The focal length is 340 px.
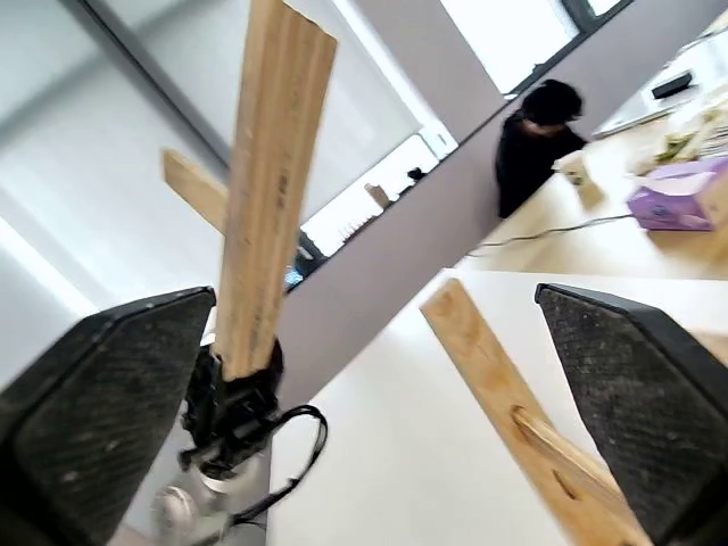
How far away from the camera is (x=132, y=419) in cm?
6.6

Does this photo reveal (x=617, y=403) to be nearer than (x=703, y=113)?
Yes

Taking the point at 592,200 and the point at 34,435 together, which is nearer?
the point at 34,435

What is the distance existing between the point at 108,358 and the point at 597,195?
942mm

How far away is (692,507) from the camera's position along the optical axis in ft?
0.165

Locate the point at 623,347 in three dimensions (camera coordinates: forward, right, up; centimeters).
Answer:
(6.5, 4.8, -1.2)

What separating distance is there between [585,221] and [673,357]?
2.637 feet

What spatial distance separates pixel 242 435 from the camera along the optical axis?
10.88 inches

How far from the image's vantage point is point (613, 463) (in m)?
0.071

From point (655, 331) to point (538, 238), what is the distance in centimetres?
85.1

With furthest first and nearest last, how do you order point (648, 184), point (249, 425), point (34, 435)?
1. point (648, 184)
2. point (249, 425)
3. point (34, 435)

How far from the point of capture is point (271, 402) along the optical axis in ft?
0.946

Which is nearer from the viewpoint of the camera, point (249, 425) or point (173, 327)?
point (173, 327)

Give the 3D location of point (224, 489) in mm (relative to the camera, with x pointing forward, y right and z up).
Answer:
(301, -127, -177)

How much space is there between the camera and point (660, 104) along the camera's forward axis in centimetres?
92.6

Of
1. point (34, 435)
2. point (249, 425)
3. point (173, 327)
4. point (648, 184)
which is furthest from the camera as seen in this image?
point (648, 184)

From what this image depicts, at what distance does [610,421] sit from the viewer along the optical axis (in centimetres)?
7.0

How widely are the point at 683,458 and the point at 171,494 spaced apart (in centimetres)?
38.6

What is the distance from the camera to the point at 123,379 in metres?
0.064

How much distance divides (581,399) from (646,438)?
20mm

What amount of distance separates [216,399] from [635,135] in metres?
1.140

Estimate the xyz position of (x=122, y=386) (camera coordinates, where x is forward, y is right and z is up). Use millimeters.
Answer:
(64, -46, -18)

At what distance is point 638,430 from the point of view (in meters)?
0.062
